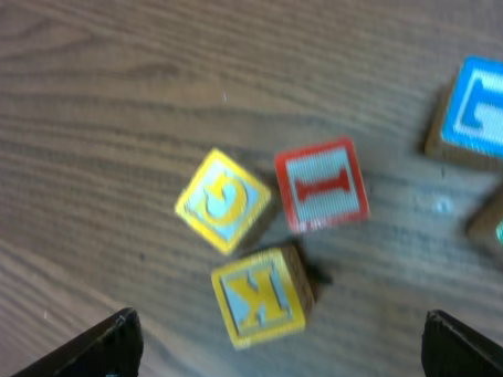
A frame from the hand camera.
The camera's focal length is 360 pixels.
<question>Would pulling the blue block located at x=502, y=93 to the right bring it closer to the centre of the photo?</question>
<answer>no</answer>
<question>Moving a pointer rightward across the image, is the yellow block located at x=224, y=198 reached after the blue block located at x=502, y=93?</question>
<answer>no</answer>
